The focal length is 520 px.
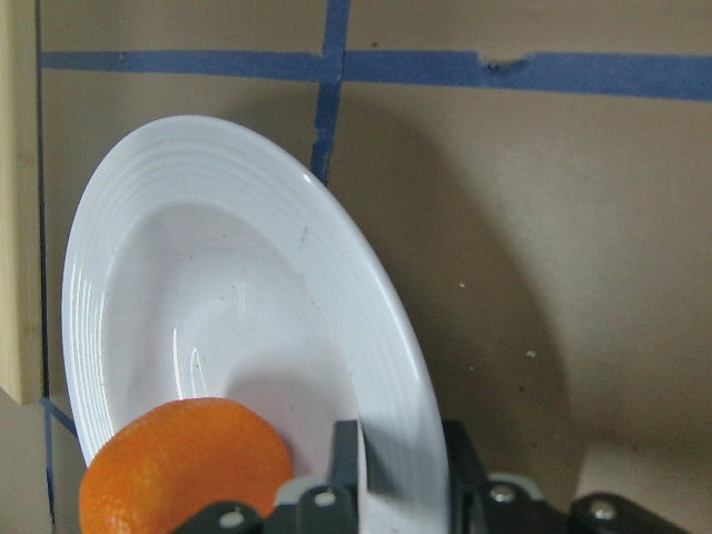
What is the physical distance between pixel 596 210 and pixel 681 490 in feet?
0.240

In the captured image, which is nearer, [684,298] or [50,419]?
[684,298]

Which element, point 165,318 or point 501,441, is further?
point 165,318

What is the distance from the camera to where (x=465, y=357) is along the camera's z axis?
0.160 m

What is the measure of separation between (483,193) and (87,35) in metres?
0.242

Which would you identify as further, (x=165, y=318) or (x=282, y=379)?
(x=165, y=318)

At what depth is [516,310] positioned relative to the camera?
14.8 cm

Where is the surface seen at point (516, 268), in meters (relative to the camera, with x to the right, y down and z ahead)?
(0.045, 0.000, 0.147)

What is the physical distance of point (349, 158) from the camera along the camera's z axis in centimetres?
17.8

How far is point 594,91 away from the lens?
0.129 m

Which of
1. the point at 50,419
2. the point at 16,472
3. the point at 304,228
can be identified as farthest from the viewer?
the point at 16,472

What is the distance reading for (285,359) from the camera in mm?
198

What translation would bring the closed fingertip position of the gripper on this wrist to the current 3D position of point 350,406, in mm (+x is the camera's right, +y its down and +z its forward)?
(-14, -10, 16)

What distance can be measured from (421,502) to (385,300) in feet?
0.177

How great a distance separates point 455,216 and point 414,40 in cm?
5.5

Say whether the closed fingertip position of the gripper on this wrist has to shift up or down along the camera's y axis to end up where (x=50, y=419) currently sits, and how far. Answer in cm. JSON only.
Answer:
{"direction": "down", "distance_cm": 5.3}

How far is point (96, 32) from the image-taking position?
26.9 centimetres

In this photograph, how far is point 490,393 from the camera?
0.156 meters

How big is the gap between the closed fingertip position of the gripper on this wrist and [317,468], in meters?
0.047

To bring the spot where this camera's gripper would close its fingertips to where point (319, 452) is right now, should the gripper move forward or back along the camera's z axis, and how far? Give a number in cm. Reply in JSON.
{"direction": "forward", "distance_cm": 3.2}

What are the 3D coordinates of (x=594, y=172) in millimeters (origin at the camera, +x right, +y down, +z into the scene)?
(60, -24, 132)

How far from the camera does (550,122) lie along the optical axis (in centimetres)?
13.7

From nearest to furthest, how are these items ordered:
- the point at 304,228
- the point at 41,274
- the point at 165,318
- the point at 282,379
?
1. the point at 304,228
2. the point at 282,379
3. the point at 165,318
4. the point at 41,274

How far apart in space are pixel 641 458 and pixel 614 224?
6.1 cm

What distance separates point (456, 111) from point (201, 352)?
0.499 ft

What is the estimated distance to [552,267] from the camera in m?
0.141

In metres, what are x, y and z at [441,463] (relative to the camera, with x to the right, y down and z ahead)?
(0.021, 0.050, 0.132)
